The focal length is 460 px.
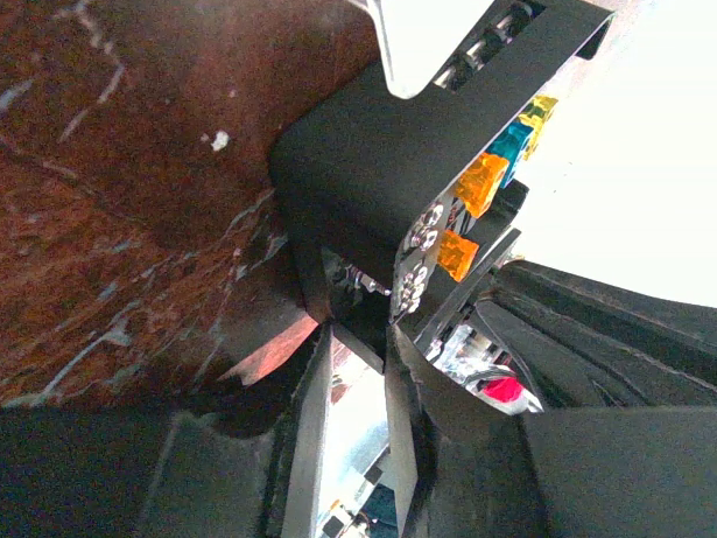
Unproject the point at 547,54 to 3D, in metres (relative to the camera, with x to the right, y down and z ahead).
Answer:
(0.040, -0.046, 0.096)

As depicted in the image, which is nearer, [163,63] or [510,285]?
[163,63]

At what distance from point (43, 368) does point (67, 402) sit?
0.041 ft

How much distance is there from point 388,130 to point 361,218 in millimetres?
19

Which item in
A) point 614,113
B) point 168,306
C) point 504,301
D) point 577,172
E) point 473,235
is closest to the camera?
point 168,306

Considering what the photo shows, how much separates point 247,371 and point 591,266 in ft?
2.136

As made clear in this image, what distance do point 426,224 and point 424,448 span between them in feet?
0.173

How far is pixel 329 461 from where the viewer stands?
0.383 meters

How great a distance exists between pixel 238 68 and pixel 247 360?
0.089 m

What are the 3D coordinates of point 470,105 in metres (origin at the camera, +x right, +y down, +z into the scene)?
(0.022, -0.032, 0.088)

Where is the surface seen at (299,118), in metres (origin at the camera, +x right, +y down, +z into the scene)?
(-0.012, -0.030, 0.090)

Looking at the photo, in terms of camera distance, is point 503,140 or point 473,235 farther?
point 473,235

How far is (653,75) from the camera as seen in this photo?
520 mm

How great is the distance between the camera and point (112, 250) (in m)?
0.071

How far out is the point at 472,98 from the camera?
0.293 ft

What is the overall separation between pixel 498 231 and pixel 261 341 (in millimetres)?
96

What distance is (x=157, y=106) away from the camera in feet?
0.207

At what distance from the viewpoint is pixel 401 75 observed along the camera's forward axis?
0.070m

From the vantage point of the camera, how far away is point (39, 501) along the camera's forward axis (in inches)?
1.19

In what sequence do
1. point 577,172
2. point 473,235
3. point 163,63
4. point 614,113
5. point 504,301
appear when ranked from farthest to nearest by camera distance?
point 577,172, point 614,113, point 473,235, point 504,301, point 163,63

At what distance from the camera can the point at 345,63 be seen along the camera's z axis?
9.2 cm

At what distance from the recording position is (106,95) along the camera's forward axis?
0.056 m
